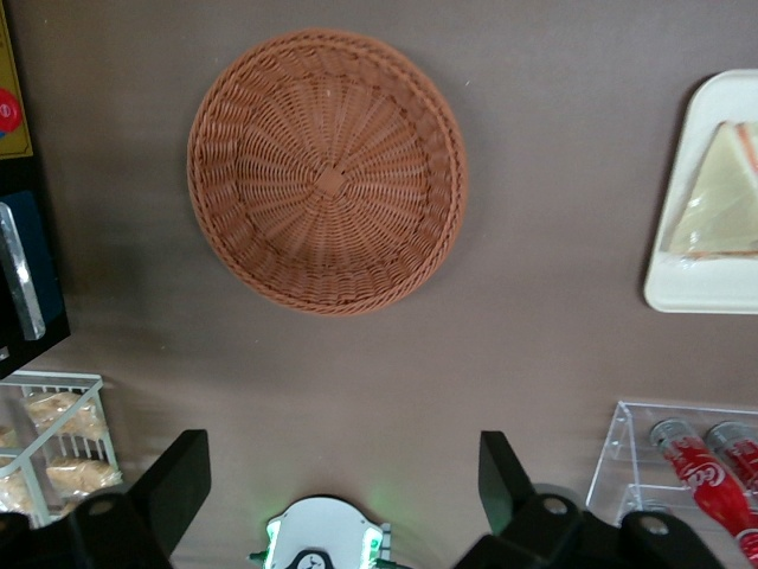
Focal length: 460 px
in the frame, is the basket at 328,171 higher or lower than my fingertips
higher
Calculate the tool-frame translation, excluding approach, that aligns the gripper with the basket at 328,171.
0.045 metres to the left, then 0.125 metres up
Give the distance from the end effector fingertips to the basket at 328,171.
0.393 metres
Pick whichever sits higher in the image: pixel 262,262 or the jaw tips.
pixel 262,262
